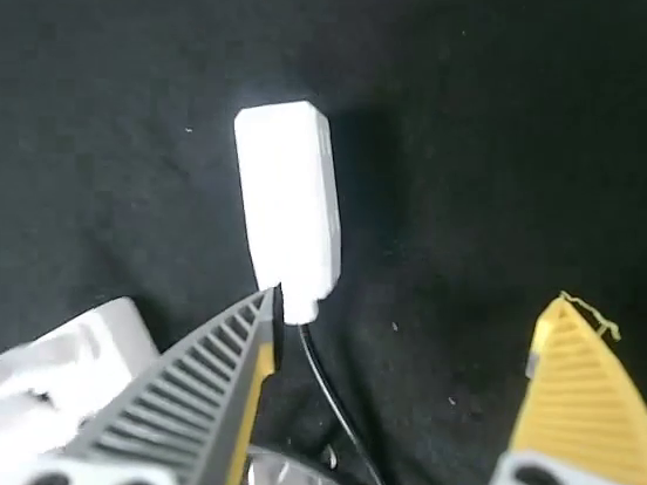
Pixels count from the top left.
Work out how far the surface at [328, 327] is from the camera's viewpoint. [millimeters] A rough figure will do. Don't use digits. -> One hundred fifty-nine millimetres
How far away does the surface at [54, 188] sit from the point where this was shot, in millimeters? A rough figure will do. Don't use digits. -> One hundred seventy-five millimetres
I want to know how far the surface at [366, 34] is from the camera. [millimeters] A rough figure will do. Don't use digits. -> One hundred forty-eight millimetres
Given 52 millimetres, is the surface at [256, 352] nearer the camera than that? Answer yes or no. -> No
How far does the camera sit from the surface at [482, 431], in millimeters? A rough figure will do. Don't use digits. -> One hundred fifty-two millimetres
